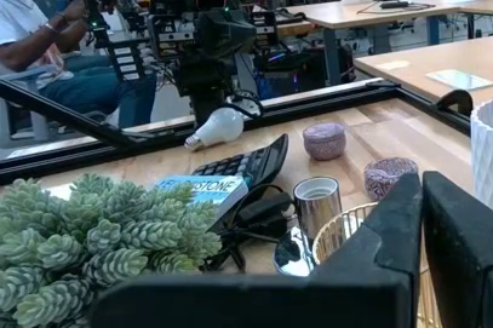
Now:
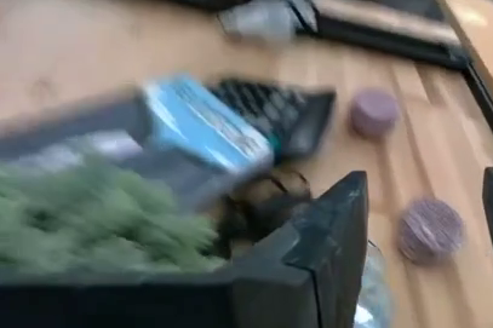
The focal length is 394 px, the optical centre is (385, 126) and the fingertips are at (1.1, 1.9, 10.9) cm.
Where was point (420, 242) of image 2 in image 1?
[381, 182]
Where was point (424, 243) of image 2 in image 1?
[384, 182]
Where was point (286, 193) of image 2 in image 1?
[267, 200]
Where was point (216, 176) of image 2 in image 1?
[209, 210]
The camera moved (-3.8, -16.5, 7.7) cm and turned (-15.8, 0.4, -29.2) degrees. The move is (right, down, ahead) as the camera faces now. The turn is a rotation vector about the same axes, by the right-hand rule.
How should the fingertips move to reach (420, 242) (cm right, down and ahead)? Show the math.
Match in image 1: (381, 182)
Lens distortion: small
Without the rotation = (381, 182) rotated by (15.8, -0.4, 29.2) degrees = (379, 68)
Disparity in y = 68 - 242 = -174 px
Pixels from centre = 68 - 126 = -58 px
Depth = (focal length · move down - pixels from centre · move ahead) / disparity = (394 · (-16.5) - (-58) · 7.7) / (-174) = (-6501 - (-446.6)) / (-174) = -6054.4 / (-174) = 34.8 cm
Right of the camera = (x - centre x) · depth / focal length = (420 - 385) · 34.8 / 394 = 3.1 cm
Down from the camera = (y - centre y) · depth / focal length = (242 - 126) · 34.8 / 394 = 10.2 cm
From the fingertips = (right, down, depth) - fingertips = (3.1, 10.2, 34.8) - (1.1, 1.9, 10.9) = (2.0, 8.3, 23.9) cm
Between the fingers? no
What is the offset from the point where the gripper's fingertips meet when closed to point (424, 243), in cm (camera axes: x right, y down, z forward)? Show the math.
Match in image 1: (384, 182)
Lens distortion: small
Without the rotation = (384, 182) rotated by (15.8, -0.4, 29.2) degrees = (381, 69)
Disparity in y = 69 - 243 = -174 px
Pixels from centre = 69 - 126 = -57 px
Depth = (focal length · move down - pixels from centre · move ahead) / disparity = (394 · (-16.5) - (-57) · 7.7) / (-174) = (-6501 - (-438.9)) / (-174) = -6062.1 / (-174) = 34.8 cm
Right of the camera = (x - centre x) · depth / focal length = (424 - 385) · 34.8 / 394 = 3.4 cm
Down from the camera = (y - centre y) · depth / focal length = (243 - 126) · 34.8 / 394 = 10.3 cm
From the fingertips = (right, down, depth) - fingertips = (3.4, 10.3, 34.8) - (1.1, 1.9, 10.9) = (2.3, 8.4, 23.9) cm
Between the fingers? no
